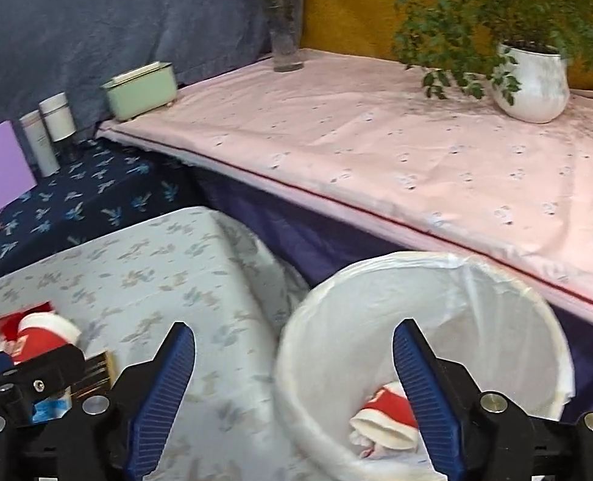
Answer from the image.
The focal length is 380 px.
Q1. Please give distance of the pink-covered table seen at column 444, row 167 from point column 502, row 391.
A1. Just about 0.296 meters.

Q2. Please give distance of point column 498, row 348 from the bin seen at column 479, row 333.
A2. Just about 0.029 meters.

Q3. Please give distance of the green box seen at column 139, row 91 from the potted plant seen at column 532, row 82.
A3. Just about 0.896 meters.

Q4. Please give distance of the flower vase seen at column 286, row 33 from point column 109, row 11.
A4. Just about 0.540 meters.

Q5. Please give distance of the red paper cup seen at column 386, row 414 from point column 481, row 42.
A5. Just about 0.661 meters.

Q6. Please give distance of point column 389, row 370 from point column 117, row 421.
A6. Just about 0.448 meters.

